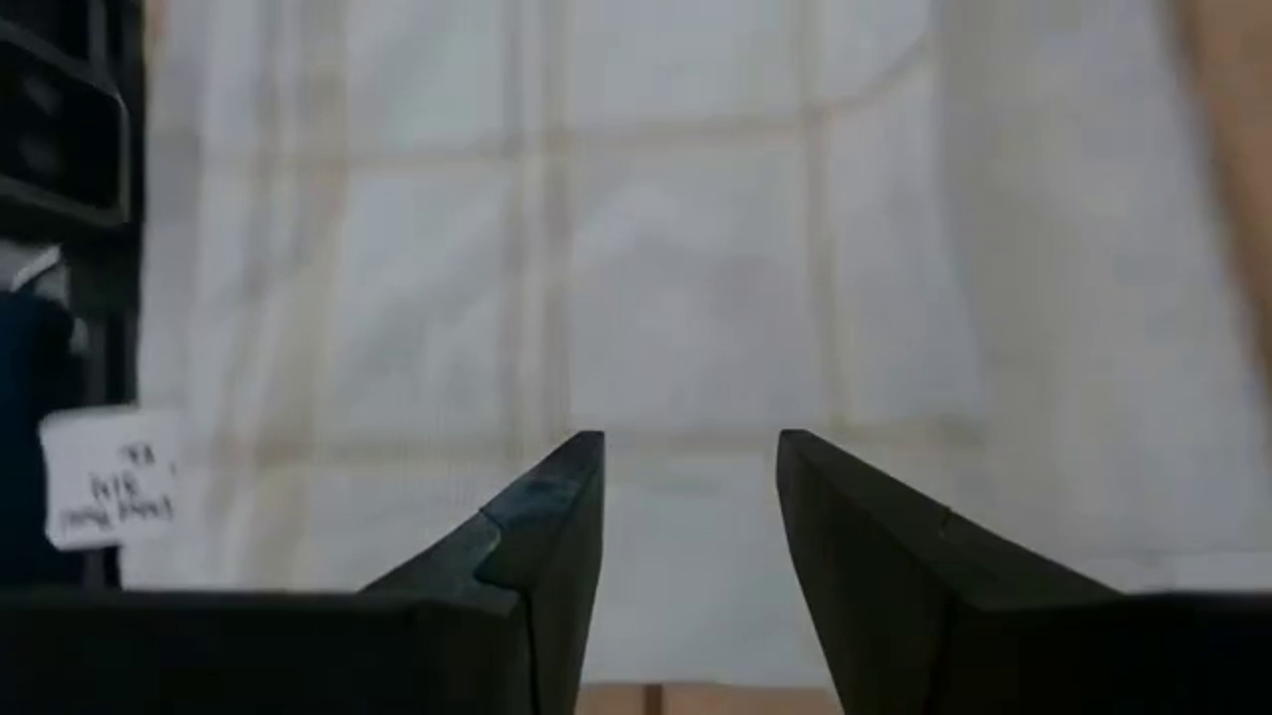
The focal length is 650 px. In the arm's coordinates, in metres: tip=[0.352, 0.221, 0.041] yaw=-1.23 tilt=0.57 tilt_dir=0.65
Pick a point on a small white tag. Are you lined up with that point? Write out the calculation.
Small white tag: at (110, 477)
Going straight down, the gripper lands at: (716, 465)
Error right in the picture ≈ -0.168 m
Error up in the picture ≈ -0.005 m
Picture right, in the arm's axes = (cos(yaw), sin(yaw)) = (cos(-1.23), sin(-1.23)) = (0.334, -0.942)
Picture up, in the arm's axes = (-sin(yaw), cos(yaw)) = (0.942, 0.334)
Move = error right · picture right + error up · picture up = -0.168 · (0.334, -0.942) + (-0.005) · (0.942, 0.334) = (-0.061, 0.157) m
New position = tip + move = (0.352, 0.221) + (-0.061, 0.157) = (0.291, 0.378) m
Distance to move = √((-0.061)² + 0.157²) = 0.168 m
Lined up (within 0.02 m)? 0.168 ≥ 0.02, so no
